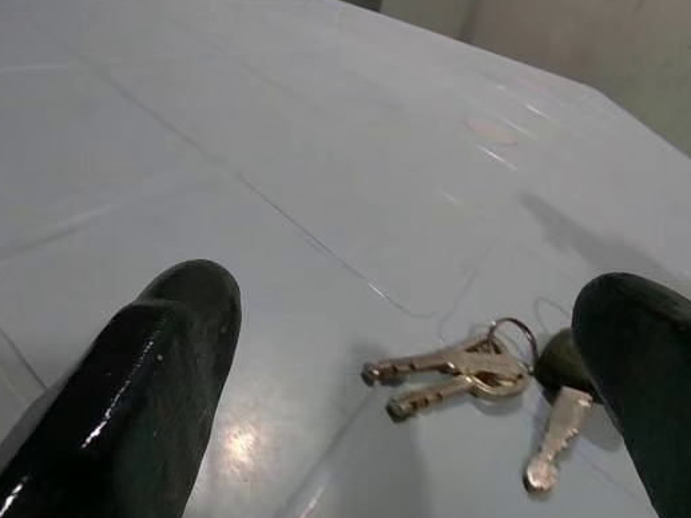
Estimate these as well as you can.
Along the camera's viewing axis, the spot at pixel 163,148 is 9 inches out.
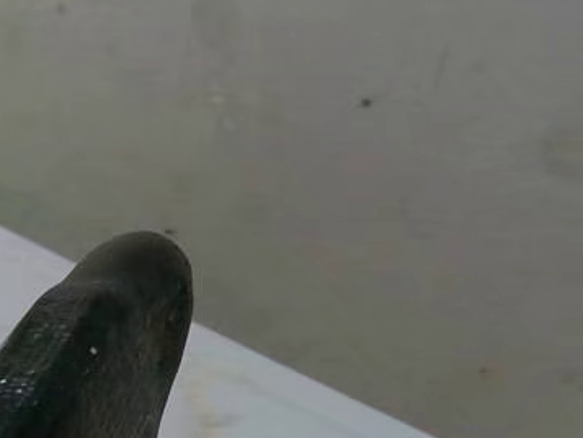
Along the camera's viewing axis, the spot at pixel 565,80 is 19 inches out.
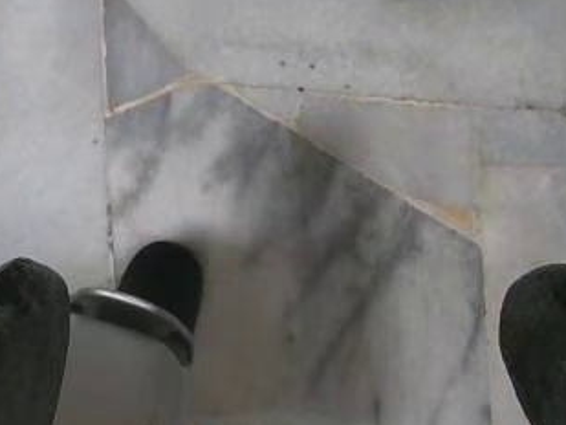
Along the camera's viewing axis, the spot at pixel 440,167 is 25 inches out.
